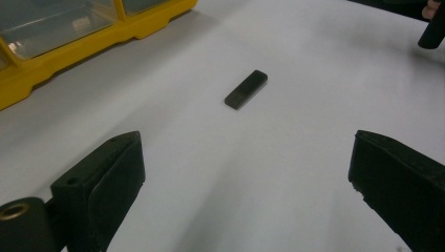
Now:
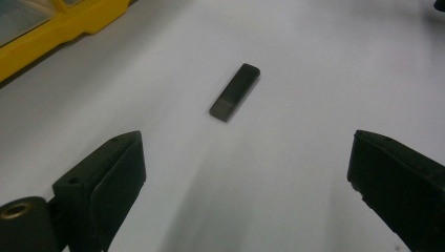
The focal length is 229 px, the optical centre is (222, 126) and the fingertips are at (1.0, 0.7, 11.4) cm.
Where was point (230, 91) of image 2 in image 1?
[242, 87]
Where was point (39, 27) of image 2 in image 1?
[105, 29]
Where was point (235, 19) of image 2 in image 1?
[252, 38]
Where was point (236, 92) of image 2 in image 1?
[247, 89]
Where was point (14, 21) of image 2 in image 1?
[91, 22]
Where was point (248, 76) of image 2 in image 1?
[257, 79]
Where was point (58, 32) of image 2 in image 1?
[117, 34]
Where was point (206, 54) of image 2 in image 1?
[225, 61]
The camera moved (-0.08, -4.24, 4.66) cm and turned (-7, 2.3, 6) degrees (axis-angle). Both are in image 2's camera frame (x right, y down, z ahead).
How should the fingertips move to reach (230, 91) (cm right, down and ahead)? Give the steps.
Same point in image 1: (242, 87)
Lens distortion: small
Corrected for the turn = (242, 87) rotated by (7, -2.3, -6) degrees = (227, 56)
Disparity in y = 56 - 91 = -35 px
Pixels from centre = 56 - 126 = -70 px
Depth = (focal length × move down - pixels from centre × move ahead) / disparity = (229 × (-4.24) - (-70) × 4.66) / (-35) = (-970.96 - (-326.2)) / (-35) = -644.76 / (-35) = 18.4 cm
Right of the camera = (x - centre x) × depth / focal length = (230 - 222) × 18.4 / 229 = 0.6 cm
Down from the camera = (y - centre y) × depth / focal length = (91 - 126) × 18.4 / 229 = -2.8 cm
From the fingertips = (right, down, depth) - fingertips = (0.6, -2.8, 18.4) - (1.0, 0.7, 11.4) = (-0.4, -3.5, 7.0) cm
If I closed now, would that point be between the fingertips? no
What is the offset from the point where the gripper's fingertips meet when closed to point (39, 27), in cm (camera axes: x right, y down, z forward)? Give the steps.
Same point in image 1: (105, 29)
Lens distortion: small
Corrected for the turn = (105, 29) rotated by (7, -2.3, -6) degrees = (74, 6)
Disparity in x = 74 - 39 = 35 px
Pixels from centre = 74 - 222 = -148 px
Depth = (focal length × move right - pixels from centre × move ahead) / disparity = (229 × (-0.08) - (-148) × 4.66) / 35 = (-18.32 - (-689.68)) / 35 = 671.36 / 35 = 19.2 cm
Right of the camera ≈ -15.6 cm
Down from the camera ≈ -8.4 cm
From the fingertips = (right, down, depth) - fingertips = (-15.6, -8.4, 19.2) - (1.0, 0.7, 11.4) = (-16.6, -9.1, 7.8) cm
If I closed now, would that point be between the fingertips? no
